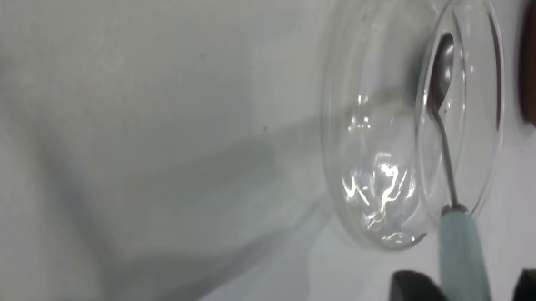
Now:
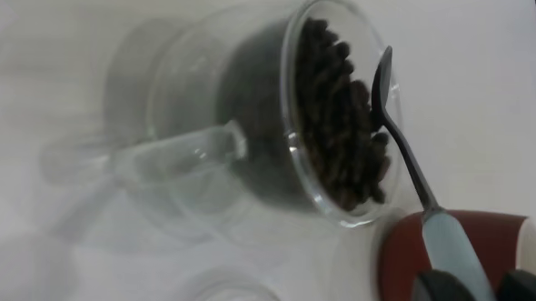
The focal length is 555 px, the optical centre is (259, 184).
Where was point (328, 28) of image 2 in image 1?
out of view
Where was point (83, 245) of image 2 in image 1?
out of view
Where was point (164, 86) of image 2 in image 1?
out of view
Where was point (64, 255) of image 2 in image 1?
out of view
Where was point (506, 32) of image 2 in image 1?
out of view
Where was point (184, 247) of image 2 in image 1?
out of view
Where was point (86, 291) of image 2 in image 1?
out of view
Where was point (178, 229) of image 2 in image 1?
out of view
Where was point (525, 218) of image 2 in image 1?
out of view
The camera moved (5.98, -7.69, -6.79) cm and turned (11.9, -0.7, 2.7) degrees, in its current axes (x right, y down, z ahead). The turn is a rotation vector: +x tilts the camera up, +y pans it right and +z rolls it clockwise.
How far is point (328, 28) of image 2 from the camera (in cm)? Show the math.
Same point in image 1: out of view, so can't triangulate
Depth by eye ≈ 20.1 cm
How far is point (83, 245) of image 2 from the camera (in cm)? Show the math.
Same point in image 1: out of view, so can't triangulate
Depth by eye ≈ 20.1 cm
